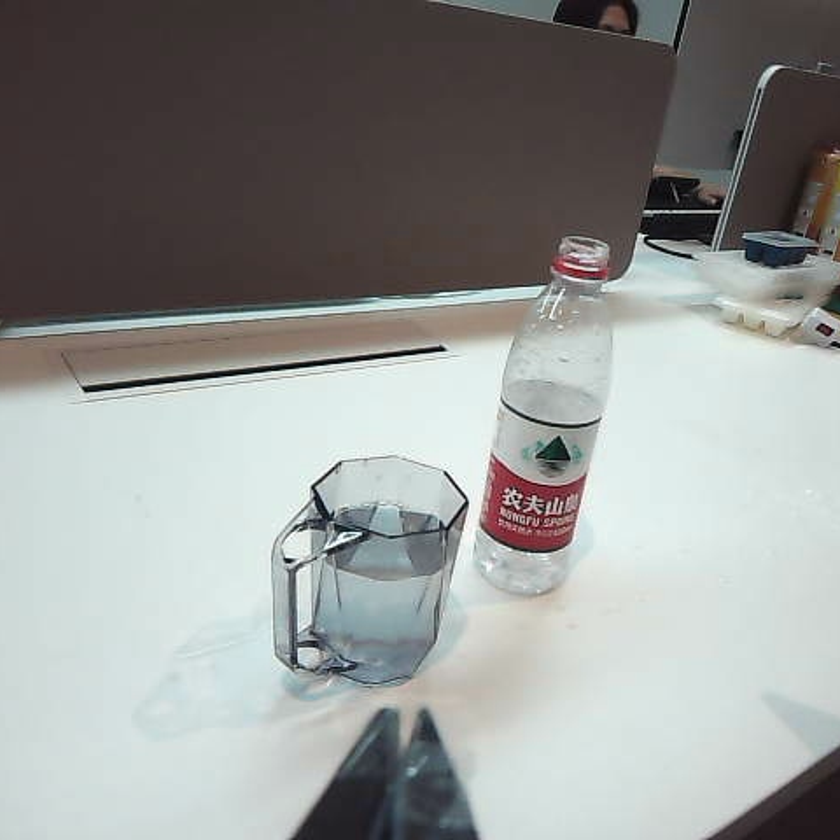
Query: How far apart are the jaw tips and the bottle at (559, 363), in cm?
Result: approx. 37.3 cm
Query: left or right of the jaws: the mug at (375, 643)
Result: left
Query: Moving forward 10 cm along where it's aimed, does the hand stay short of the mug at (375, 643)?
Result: yes
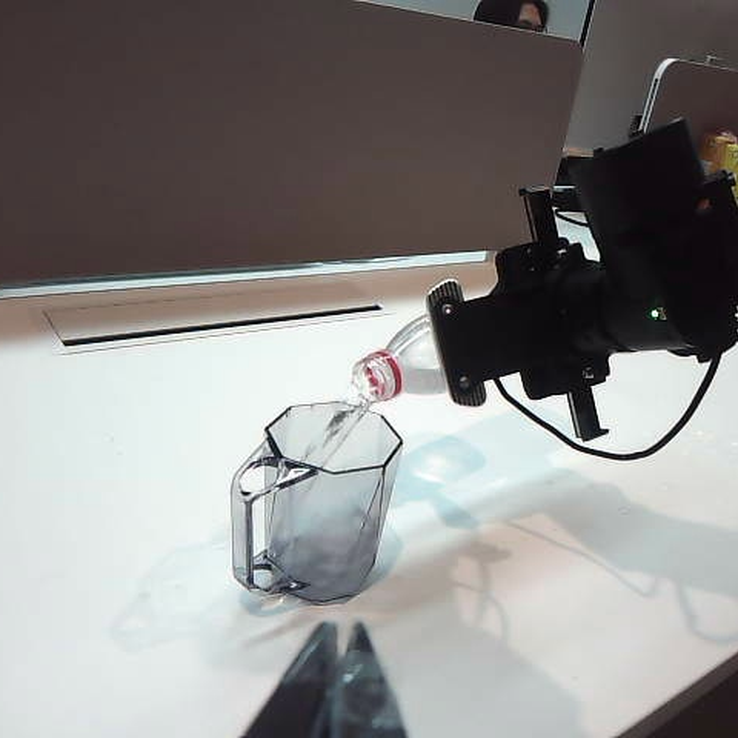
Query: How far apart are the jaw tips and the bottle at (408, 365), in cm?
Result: approx. 38.0 cm
